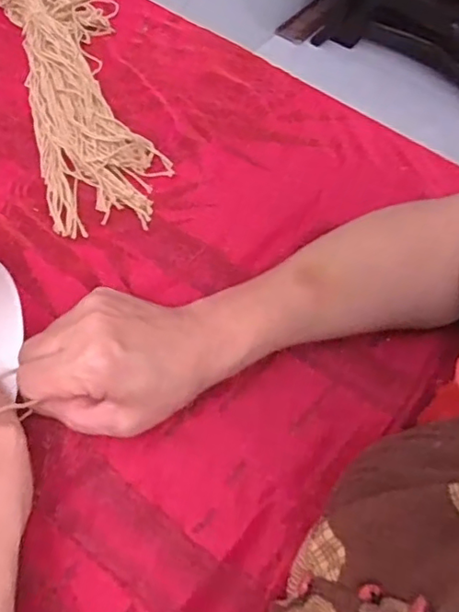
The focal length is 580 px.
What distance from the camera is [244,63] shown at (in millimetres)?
566

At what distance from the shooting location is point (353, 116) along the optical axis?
0.550m

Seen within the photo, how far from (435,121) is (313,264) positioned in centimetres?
172.5

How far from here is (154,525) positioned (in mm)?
355

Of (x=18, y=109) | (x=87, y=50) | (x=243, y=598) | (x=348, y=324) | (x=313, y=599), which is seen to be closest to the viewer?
(x=313, y=599)

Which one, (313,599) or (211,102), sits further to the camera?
(211,102)

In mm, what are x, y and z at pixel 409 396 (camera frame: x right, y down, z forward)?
(117, 55, 423)

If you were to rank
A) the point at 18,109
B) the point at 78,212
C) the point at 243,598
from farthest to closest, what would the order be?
the point at 18,109 > the point at 78,212 > the point at 243,598

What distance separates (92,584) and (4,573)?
81mm

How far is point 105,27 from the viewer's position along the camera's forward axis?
555mm

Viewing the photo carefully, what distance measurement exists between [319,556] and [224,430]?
0.307 feet

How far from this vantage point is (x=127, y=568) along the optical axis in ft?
1.122

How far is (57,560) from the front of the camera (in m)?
0.337

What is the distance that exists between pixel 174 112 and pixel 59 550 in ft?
1.193

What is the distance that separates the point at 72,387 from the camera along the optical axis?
1.062ft

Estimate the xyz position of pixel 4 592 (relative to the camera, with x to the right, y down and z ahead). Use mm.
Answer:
(-98, 120, 263)

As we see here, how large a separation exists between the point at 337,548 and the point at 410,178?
0.320 meters

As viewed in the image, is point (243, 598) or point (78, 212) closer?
point (243, 598)

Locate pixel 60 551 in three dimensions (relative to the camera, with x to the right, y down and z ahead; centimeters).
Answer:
(-9.6, 13.3, 33.9)

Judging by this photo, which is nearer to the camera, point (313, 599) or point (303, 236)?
point (313, 599)

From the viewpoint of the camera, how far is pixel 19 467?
0.286m

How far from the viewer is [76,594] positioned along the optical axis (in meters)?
0.332
